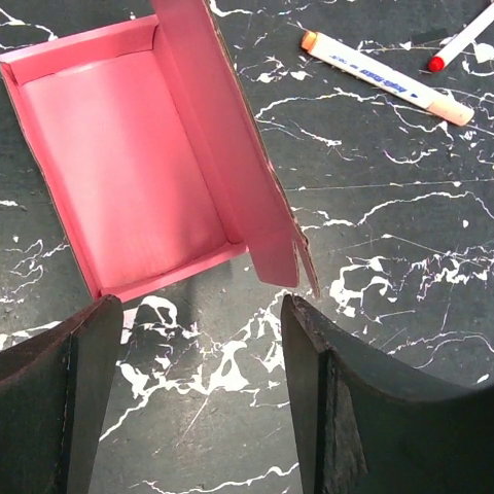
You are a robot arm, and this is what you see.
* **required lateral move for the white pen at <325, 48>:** Right
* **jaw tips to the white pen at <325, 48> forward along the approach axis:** 17.9 cm
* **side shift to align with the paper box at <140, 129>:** Left 3.5 cm
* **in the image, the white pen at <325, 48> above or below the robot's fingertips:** Above
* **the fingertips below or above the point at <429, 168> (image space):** Below
